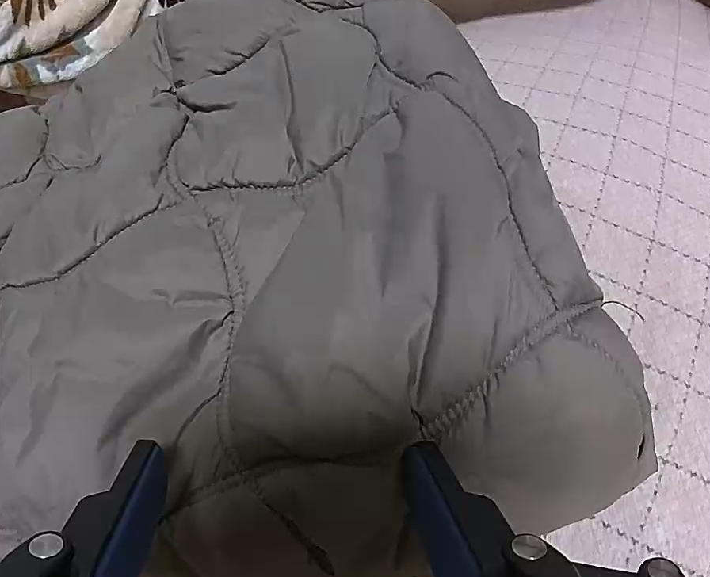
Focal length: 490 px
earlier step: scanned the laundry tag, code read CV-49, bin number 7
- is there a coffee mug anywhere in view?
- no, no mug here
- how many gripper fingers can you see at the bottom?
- there are two gripper fingers.
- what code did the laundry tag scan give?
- it was CV-49
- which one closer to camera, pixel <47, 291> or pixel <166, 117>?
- pixel <47, 291>
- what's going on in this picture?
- a gripper is right over a grey quilted piece of fabric lying on a pale surface with a grid of stitched-looking lines, with a bit of patterned cloth in the top left corner.
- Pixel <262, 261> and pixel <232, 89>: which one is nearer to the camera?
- pixel <262, 261>
